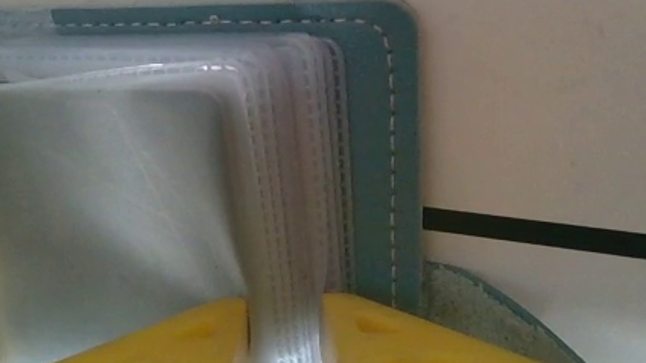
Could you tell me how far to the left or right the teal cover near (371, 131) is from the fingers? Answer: 11 mm to the right.
